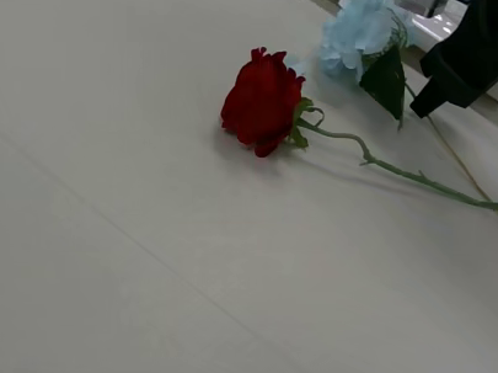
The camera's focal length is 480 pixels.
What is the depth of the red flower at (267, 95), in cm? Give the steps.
Physical size ≈ 7.8 cm
Endpoints: (243, 144), (283, 63)
Size in pixels = √((283 − 243)² + (144 − 63)²) = 90 px
Distance = focal length × physical size ÷ size in pixels = 480 × 7.8 ÷ 90 = 41.6 cm
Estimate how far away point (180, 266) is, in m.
0.35
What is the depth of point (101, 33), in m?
0.48
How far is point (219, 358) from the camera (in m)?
0.32
